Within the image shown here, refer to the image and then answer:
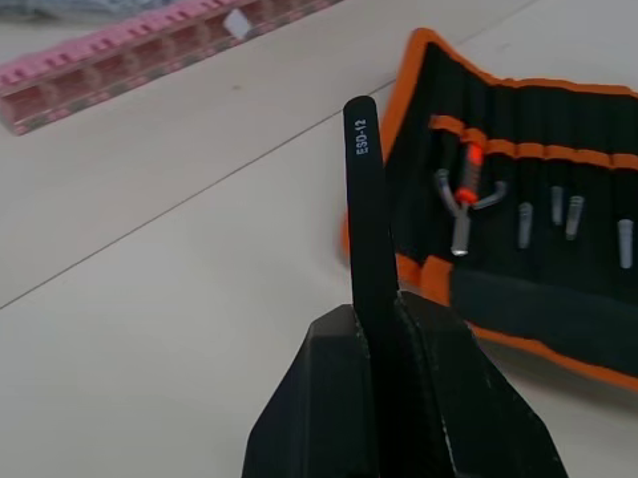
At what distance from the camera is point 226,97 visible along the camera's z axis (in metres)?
0.315

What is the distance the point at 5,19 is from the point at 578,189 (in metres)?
0.372

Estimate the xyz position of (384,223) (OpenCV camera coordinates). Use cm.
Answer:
(1.3, -0.3, 10.2)

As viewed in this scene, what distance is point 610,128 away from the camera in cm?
27.4

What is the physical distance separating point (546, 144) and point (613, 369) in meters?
0.134

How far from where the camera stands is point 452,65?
296mm

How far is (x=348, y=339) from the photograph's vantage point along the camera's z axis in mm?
71

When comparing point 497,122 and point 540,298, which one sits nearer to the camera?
point 540,298

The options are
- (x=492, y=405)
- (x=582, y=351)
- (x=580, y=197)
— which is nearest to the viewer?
(x=492, y=405)

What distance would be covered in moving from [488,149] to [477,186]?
30 mm

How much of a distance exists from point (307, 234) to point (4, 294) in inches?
5.12

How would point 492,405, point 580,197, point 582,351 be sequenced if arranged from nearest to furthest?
point 492,405
point 582,351
point 580,197

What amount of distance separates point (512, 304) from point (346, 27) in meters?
0.249

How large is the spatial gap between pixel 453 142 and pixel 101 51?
0.636 ft

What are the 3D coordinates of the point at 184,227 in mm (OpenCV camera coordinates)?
(-62, -5, 244)

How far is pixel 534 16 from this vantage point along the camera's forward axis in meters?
0.375

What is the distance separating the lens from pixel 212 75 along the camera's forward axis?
1.092 feet

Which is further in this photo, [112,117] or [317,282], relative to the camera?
[112,117]

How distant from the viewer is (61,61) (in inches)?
11.15

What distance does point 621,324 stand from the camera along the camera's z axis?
19.0 cm

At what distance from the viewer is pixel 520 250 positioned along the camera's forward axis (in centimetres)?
22.1

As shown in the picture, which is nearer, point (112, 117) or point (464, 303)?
point (464, 303)

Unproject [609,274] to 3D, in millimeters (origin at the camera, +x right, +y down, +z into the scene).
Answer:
(122, 15, 216)
